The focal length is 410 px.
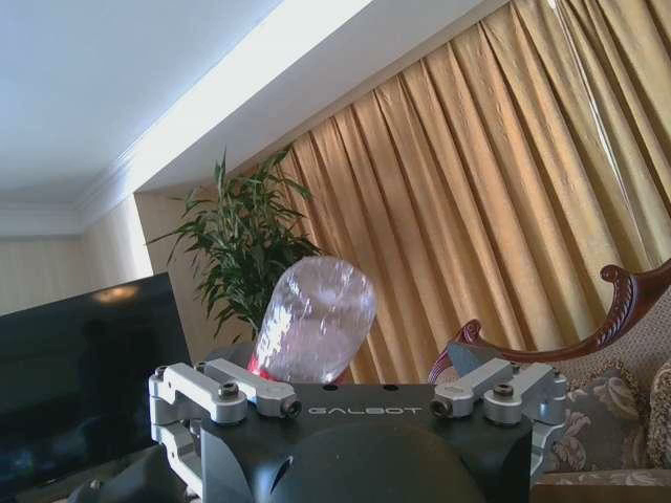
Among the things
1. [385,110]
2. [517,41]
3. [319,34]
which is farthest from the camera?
[385,110]

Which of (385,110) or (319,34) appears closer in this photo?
(319,34)

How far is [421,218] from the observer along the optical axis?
8.013ft

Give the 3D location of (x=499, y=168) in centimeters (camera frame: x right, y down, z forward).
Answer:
(89.4, -45.7, 216.8)

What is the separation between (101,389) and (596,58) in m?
3.01

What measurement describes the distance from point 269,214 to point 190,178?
872 mm

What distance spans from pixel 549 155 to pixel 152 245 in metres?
2.43

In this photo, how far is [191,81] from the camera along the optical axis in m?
2.20

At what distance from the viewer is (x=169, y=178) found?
2741 mm

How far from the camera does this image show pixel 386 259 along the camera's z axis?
2.59m

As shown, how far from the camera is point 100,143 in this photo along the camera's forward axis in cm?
249.4

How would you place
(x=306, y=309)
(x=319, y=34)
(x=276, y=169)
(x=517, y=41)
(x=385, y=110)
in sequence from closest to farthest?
(x=306, y=309) → (x=319, y=34) → (x=517, y=41) → (x=385, y=110) → (x=276, y=169)

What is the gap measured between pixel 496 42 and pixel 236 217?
65.53 inches

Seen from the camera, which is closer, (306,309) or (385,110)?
(306,309)

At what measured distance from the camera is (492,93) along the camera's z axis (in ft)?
7.10

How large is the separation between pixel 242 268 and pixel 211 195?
114.7 centimetres

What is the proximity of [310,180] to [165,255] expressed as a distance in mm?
1122

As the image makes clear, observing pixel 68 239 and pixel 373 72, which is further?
pixel 68 239

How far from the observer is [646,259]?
5.993 ft

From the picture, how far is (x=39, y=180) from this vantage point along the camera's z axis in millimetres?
2693

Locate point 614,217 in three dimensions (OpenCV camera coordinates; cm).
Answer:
(131.2, -17.0, 188.0)

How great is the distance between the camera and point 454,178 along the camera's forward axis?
7.555 ft

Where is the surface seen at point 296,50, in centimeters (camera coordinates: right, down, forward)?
(-16.1, -93.9, 188.2)
